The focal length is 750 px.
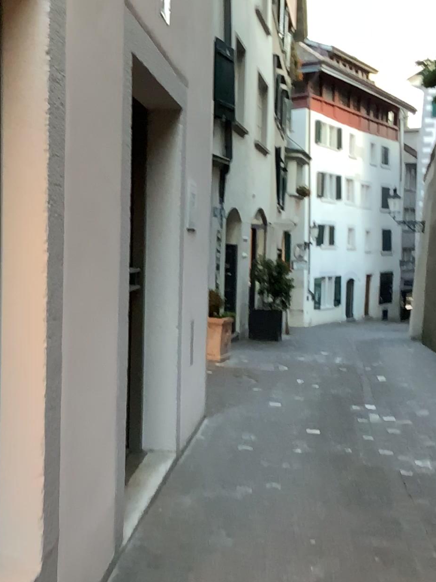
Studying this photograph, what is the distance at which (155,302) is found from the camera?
14.9 ft

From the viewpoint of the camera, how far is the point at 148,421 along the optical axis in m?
4.52

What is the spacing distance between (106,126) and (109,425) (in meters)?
1.01

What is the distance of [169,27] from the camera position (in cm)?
395

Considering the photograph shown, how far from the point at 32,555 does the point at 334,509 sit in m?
2.02

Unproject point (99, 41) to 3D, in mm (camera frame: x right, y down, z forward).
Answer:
(-400, -839, 2504)

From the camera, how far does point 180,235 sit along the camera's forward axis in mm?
4659

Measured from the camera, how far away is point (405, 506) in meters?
3.89

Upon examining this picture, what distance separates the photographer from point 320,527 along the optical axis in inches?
140

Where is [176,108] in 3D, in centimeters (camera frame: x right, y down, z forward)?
(-25, -108, 443)

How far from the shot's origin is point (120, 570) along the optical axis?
2.96m

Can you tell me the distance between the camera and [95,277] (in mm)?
2454

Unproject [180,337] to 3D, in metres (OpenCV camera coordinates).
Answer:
(-0.24, 0.30, 4.78)

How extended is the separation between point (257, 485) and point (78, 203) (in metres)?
2.29

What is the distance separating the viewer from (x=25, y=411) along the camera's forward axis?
7.14 feet
